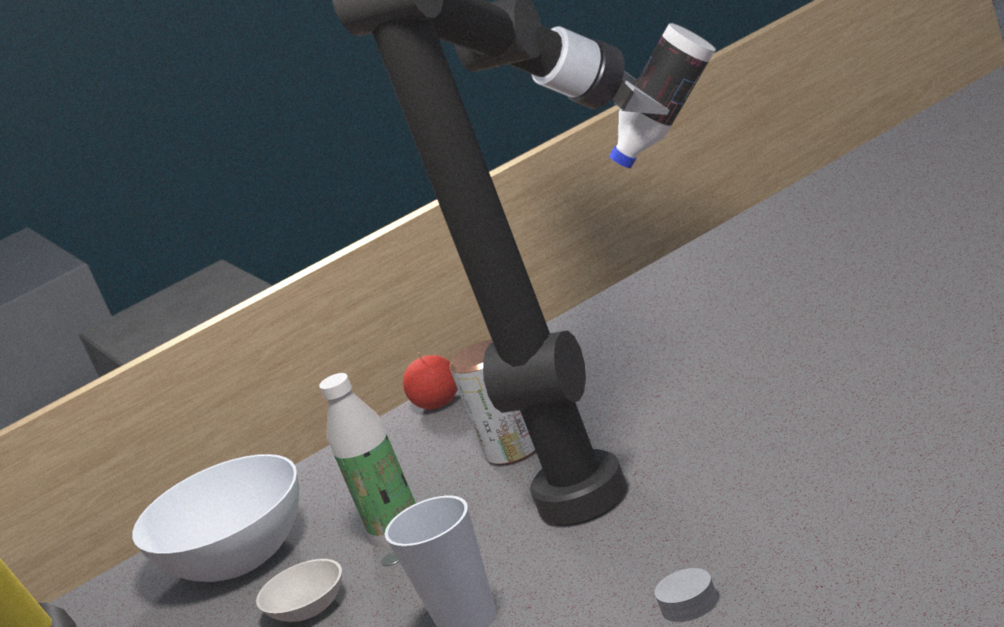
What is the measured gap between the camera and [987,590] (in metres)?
1.683

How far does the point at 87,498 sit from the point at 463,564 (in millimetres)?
826

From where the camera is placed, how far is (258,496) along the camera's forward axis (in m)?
2.256

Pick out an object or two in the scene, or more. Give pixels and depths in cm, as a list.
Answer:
- coin (390, 559): 208.1 cm
- bottle (663, 87): 236.8 cm

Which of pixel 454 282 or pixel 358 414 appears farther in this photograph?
pixel 454 282

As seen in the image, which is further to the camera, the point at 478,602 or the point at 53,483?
the point at 53,483

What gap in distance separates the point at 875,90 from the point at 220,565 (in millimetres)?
1335

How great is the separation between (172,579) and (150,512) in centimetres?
7.7

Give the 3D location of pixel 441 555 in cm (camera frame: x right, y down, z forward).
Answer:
(-5.4, 21.9, 185.4)

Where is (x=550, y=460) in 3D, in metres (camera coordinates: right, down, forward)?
(0.047, 0.145, 2.011)

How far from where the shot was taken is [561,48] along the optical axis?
2297mm

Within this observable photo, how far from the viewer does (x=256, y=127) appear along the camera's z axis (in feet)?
17.286

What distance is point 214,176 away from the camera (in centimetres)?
525.6

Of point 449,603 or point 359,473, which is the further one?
point 359,473

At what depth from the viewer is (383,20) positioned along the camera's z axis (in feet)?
6.004

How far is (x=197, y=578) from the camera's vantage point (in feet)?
7.019

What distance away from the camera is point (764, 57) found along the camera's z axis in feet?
9.430

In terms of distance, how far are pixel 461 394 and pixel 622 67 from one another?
1.443 feet
